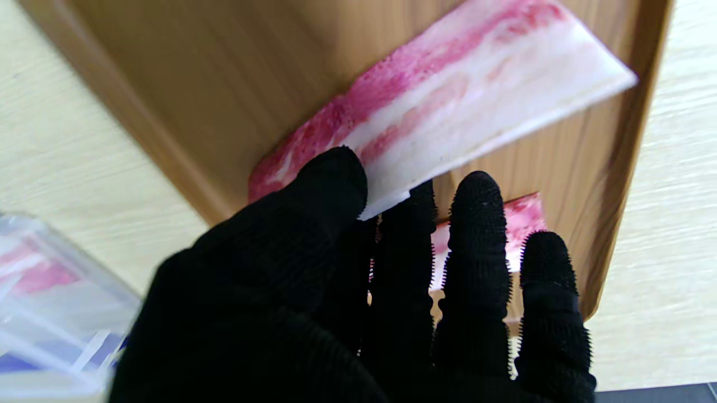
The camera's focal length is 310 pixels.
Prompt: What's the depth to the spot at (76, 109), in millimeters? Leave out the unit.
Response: 148

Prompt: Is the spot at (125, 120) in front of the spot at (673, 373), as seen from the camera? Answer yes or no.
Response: yes

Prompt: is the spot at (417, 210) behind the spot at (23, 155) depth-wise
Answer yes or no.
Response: no

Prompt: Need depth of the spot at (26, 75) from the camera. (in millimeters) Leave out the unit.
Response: 138

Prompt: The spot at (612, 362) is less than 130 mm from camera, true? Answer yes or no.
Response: no

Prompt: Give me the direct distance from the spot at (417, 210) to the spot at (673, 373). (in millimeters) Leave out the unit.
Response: 347

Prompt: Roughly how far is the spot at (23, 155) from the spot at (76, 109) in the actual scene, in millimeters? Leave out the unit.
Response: 56

